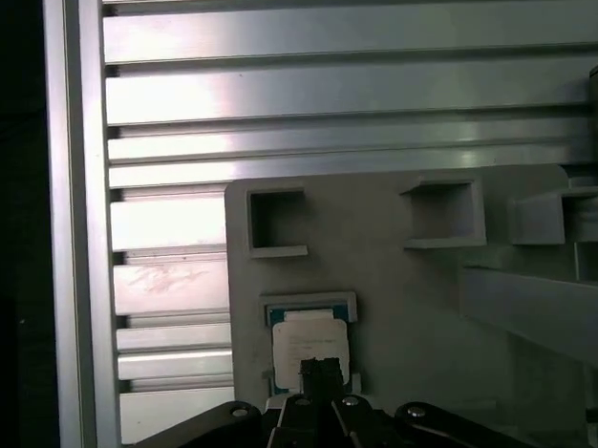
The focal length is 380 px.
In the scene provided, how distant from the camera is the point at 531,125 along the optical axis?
24.7 centimetres

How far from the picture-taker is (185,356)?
0.769ft

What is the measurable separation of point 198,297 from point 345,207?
0.107m

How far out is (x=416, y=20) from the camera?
0.810 feet

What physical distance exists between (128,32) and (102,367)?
21.3cm

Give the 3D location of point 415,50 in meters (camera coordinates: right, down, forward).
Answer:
(0.075, -0.113, 0.246)

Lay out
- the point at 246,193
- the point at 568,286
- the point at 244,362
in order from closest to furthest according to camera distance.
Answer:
1. the point at 568,286
2. the point at 246,193
3. the point at 244,362

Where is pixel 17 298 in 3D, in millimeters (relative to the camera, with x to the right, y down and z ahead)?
(-780, 207, 1030)

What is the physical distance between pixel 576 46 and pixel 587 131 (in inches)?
2.24

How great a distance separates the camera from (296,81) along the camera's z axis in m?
0.243

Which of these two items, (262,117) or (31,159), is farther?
(31,159)

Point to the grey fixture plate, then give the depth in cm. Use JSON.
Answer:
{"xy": [393, 281], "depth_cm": 23.3}

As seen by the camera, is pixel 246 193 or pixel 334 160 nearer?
pixel 246 193

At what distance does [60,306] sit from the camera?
232 mm

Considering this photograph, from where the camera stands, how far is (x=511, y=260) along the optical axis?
23.7 centimetres

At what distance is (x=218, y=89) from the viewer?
9.50 inches

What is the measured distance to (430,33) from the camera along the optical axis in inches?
9.71

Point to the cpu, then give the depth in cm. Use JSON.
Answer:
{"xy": [307, 340], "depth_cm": 21.5}

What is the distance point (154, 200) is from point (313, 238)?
0.339 ft
